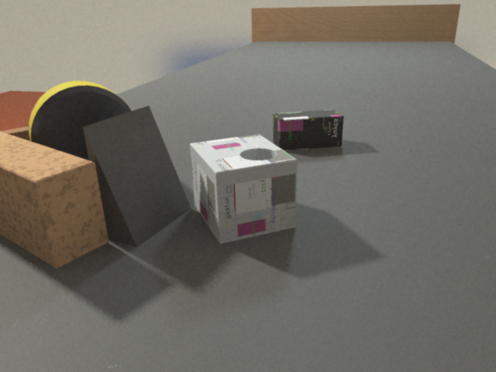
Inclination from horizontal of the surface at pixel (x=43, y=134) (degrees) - 90°
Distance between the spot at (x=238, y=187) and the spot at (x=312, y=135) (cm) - 19.6 cm
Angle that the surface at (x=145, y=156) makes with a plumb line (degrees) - 21°
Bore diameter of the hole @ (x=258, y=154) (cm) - 2.5 cm
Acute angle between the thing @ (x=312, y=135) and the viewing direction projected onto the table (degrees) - 81°
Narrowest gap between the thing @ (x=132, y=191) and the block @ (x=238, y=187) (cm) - 0.4 cm
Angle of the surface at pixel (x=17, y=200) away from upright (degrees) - 0°
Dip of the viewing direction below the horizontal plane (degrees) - 24°
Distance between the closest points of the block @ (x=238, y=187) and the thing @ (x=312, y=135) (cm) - 10.4 cm
